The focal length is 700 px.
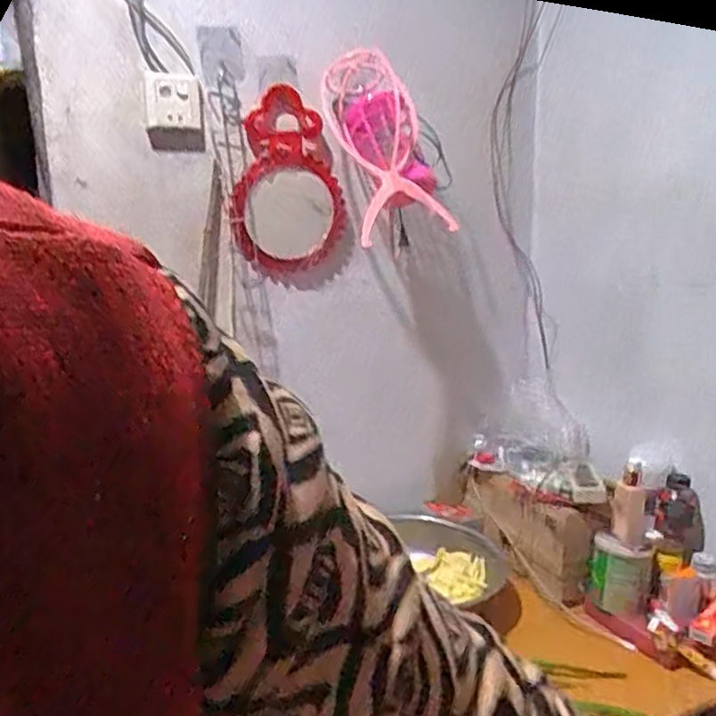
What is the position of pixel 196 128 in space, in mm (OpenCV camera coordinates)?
(-273, -387, 1186)

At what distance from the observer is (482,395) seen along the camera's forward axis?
1.51m

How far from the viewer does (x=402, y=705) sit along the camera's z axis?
0.24 metres

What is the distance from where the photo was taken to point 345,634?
22.5cm

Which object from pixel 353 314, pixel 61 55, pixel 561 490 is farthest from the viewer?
pixel 353 314

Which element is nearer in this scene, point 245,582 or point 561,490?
point 245,582

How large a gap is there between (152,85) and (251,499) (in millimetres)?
1099

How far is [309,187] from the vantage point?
1.29 metres

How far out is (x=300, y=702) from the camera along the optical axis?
0.713 feet

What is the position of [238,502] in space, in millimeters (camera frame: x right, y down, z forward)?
(-34, 41, 198)

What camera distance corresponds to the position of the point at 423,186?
1168mm

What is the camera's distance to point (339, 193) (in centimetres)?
130.3

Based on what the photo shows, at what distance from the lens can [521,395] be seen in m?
1.46

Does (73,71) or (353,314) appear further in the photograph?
(353,314)

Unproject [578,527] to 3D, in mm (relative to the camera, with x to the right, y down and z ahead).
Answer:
(416, 320, 1326)

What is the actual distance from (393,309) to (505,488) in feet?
1.42

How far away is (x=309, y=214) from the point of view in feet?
4.30

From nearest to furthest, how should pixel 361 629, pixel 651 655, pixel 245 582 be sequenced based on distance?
pixel 245 582 < pixel 361 629 < pixel 651 655

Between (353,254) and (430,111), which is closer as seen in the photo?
(353,254)

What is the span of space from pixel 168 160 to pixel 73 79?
7.42 inches

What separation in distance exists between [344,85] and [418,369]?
60.8 cm

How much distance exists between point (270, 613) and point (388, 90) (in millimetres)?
1090

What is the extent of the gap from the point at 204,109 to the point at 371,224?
0.35 meters
